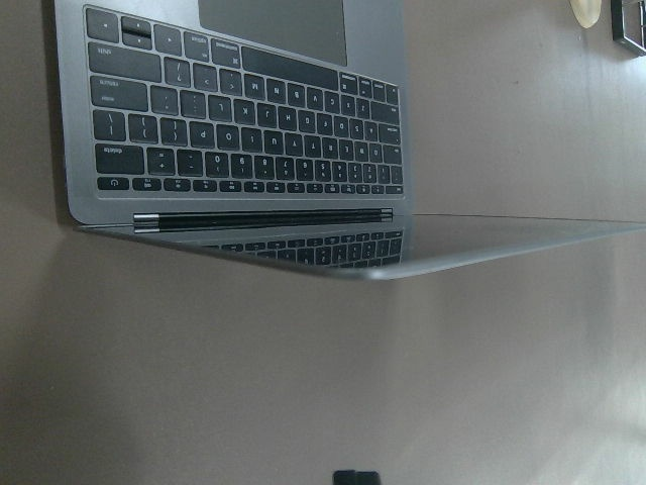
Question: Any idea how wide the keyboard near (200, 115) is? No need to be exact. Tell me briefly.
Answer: Somewhere near 11 centimeters.

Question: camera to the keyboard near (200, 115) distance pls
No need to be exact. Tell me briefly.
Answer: The depth is 30 centimeters.

